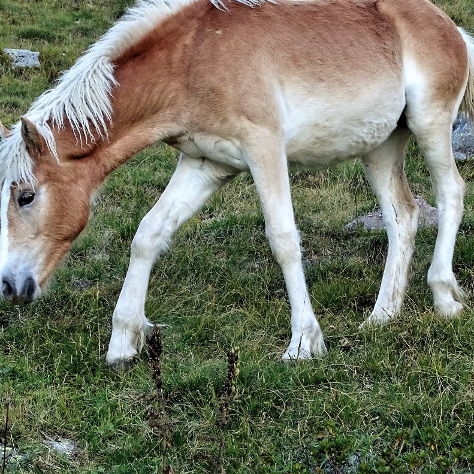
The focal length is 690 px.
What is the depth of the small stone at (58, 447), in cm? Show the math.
Edges: (44, 440), (77, 451)
Actual span ≈ 18.0 cm
Span in the image = √((77 - 44)² + (451 - 440)²) = 35 px
Depth = focal length · actual span / span in the image = 690 · 18.0 / 35 = 354.9 cm
